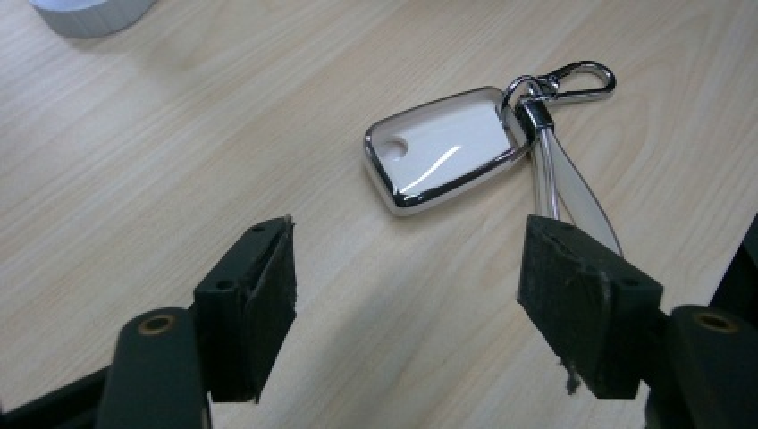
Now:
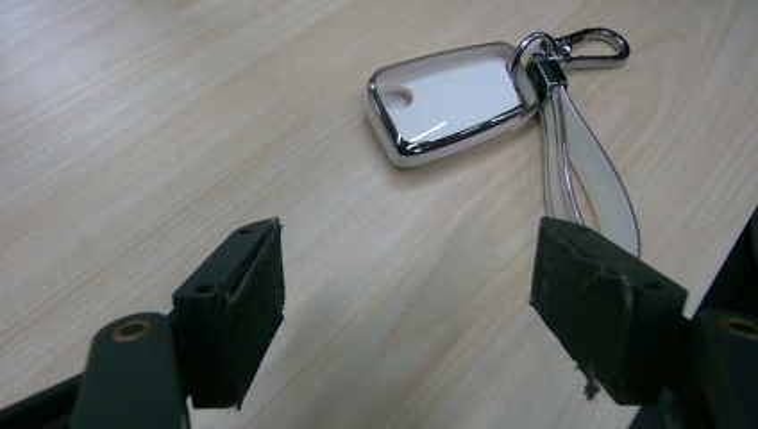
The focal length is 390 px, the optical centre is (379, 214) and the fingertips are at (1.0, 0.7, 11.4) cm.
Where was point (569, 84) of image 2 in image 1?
[557, 122]
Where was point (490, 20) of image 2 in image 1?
[479, 59]
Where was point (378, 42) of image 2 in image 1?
[372, 89]
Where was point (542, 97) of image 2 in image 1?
[531, 138]
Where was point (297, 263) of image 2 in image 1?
[307, 314]
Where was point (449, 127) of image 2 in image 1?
[443, 174]
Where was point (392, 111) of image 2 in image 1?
[387, 163]
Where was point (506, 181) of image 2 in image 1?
[501, 222]
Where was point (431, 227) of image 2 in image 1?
[431, 273]
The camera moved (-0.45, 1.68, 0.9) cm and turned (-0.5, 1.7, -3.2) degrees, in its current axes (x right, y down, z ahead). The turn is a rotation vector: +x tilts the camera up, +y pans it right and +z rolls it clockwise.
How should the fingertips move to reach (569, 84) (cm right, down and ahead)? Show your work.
In image 1: (557, 122)
Lens distortion: small
Without the rotation = (557, 122) rotated by (0.5, -1.7, 3.2) degrees = (548, 129)
Shift in y = 129 - 84 = 45 px
Pixels from centre = 129 - 214 = -85 px
Depth = (focal length * move down - pixels from centre * move ahead) / shift = (390 * 1.68 - (-85) * 0.9) / 45 = (655.2 - (-76.5)) / 45 = 731.7 / 45 = 16.3 cm
Right of the camera ~ 8.1 cm
Down from the camera ~ -5.5 cm
Offset = (right, down, depth) - fingertips = (8.1, -5.5, 16.3) - (1.0, 0.7, 11.4) = (7.1, -6.2, 4.9) cm
Between the fingers? no
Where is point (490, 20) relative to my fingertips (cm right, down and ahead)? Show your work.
In image 1: (479, 59)
Lens distortion: small
Without the rotation = (479, 59) rotated by (0.5, -1.7, 3.2) degrees = (476, 62)
Shift in y = 62 - 20 = 42 px
Pixels from centre = 62 - 214 = -152 px
Depth = (focal length * move down - pixels from centre * move ahead) / shift = (390 * 1.68 - (-152) * 0.9) / 42 = (655.2 - (-136.8)) / 42 = 792 / 42 = 18.9 cm
Right of the camera ~ 5.5 cm
Down from the camera ~ -9.5 cm
Offset = (right, down, depth) - fingertips = (5.5, -9.5, 18.9) - (1.0, 0.7, 11.4) = (4.5, -10.2, 7.5) cm
Between the fingers? no
